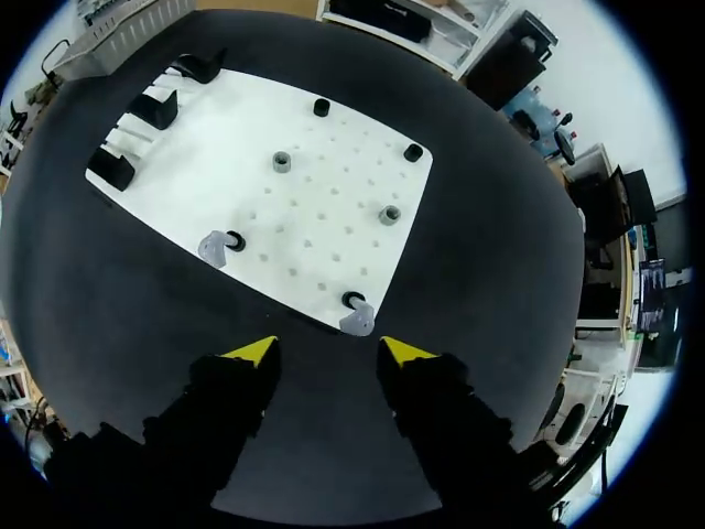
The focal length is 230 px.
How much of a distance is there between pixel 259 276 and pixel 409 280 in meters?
0.102

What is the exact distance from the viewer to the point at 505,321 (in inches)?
7.03

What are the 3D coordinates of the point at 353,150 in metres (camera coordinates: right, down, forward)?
(0.011, -0.080, 0.161)

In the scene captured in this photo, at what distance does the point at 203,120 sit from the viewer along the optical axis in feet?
0.462

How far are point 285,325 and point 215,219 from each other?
8.3 centimetres

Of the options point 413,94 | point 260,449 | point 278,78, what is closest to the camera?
point 260,449

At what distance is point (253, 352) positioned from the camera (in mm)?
92

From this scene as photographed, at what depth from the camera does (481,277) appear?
0.177m

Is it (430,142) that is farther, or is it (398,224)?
(430,142)

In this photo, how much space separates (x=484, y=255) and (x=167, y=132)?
293mm

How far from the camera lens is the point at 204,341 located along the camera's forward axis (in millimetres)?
130

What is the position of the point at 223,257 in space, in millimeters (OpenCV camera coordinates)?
(-58, 0, 108)

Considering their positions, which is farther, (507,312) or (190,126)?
(507,312)

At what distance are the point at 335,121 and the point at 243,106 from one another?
0.077m

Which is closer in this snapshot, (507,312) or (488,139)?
(507,312)

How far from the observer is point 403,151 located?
0.170 meters

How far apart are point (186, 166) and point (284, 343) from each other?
0.143 metres

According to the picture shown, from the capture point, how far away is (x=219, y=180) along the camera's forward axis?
0.456 feet

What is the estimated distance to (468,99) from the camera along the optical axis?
213mm

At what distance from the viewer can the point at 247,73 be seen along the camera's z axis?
0.526 feet

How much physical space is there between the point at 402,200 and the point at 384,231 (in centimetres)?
3.0

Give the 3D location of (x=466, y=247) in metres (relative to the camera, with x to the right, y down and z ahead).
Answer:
(0.108, -0.009, 0.176)

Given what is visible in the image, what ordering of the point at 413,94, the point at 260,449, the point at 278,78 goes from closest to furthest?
1. the point at 260,449
2. the point at 278,78
3. the point at 413,94
